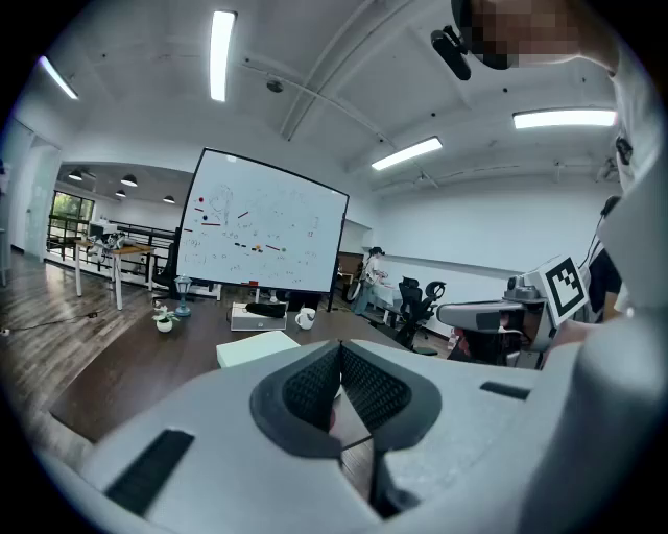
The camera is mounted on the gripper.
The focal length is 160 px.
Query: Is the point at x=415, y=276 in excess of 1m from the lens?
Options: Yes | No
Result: Yes
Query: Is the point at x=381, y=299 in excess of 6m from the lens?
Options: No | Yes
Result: No
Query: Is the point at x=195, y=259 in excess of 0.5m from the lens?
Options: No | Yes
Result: Yes
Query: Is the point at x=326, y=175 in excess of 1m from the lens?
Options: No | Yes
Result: Yes
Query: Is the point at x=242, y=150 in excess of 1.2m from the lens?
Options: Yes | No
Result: Yes
